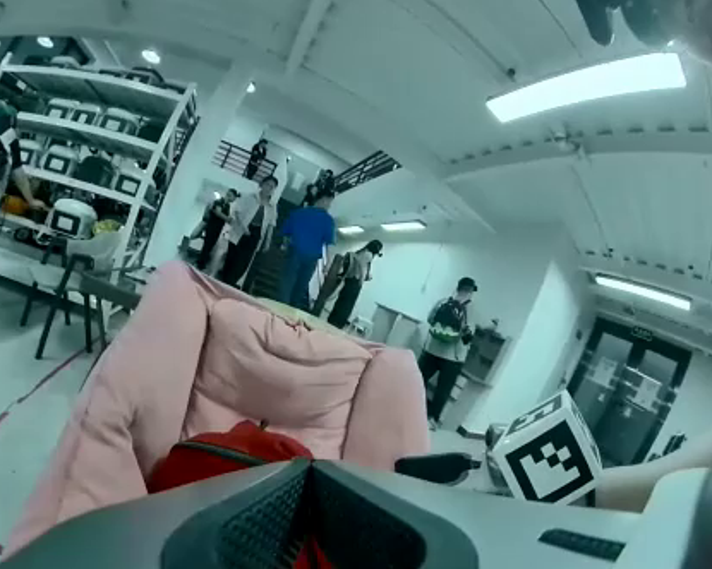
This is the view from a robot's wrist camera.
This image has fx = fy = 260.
the surface at [132, 239] depth estimate (meters): 1.72
the surface at [83, 347]-the surface at [306, 341] closer to camera: surface at [306, 341]
distance from camera to the surface at [189, 179] (meters): 2.03
camera range to the surface at [544, 328] (meters): 3.13
camera depth of the surface at [421, 144] (meters): 3.02
the surface at [469, 398] z distance from camera (meters): 2.91
